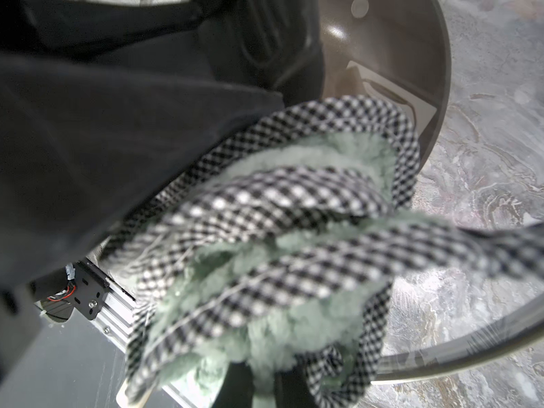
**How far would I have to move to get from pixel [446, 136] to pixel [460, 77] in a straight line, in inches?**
2.6 inches

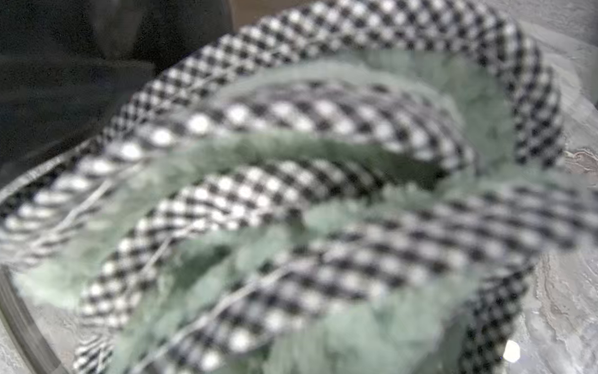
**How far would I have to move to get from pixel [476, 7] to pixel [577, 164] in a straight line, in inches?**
13.2 inches

